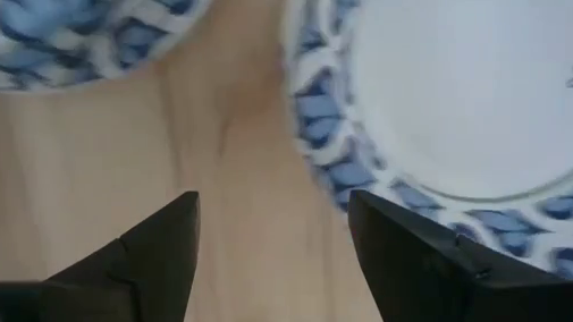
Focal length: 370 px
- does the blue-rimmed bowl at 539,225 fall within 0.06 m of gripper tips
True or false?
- false
